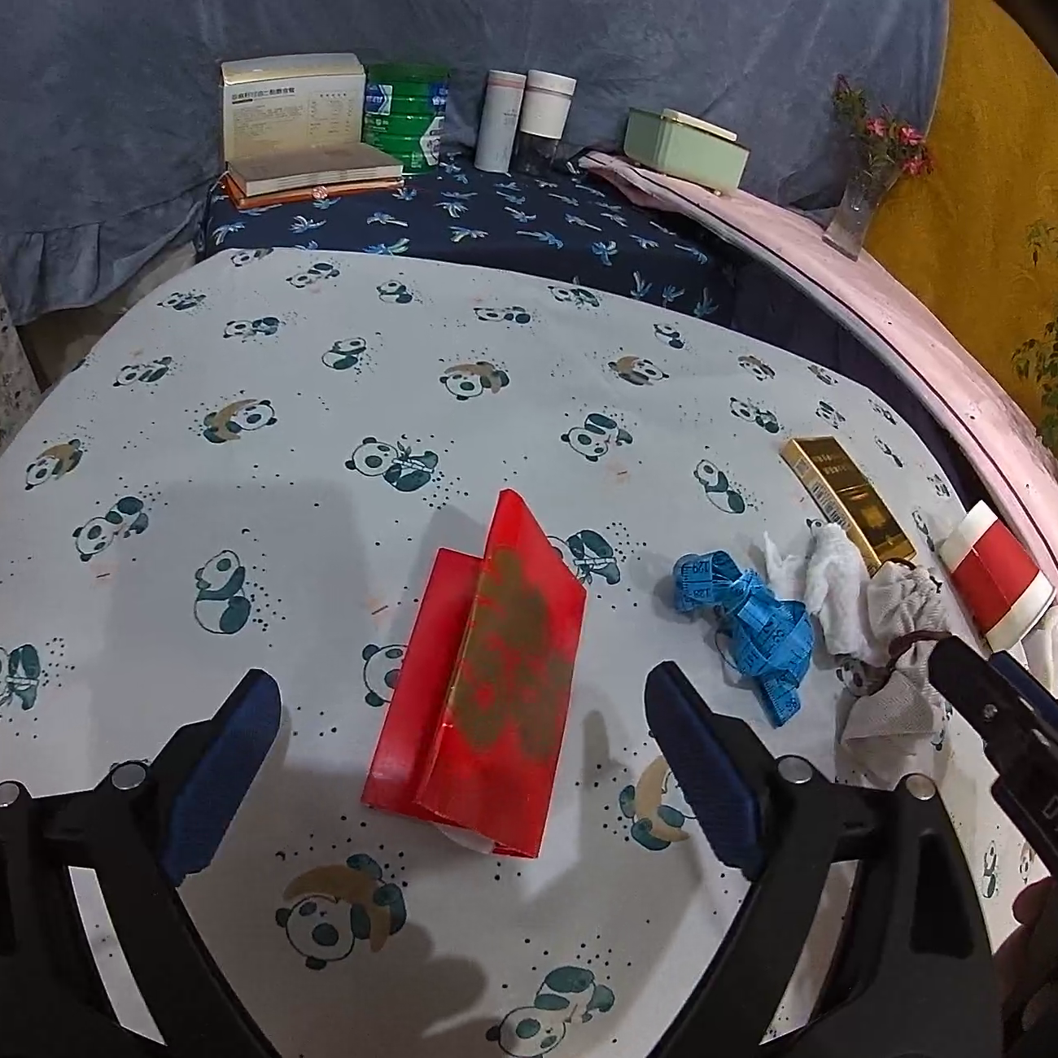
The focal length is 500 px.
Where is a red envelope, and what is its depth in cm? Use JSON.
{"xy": [468, 747], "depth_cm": 10.1}
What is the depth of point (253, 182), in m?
0.440
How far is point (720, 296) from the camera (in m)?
0.637
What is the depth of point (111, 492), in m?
0.176
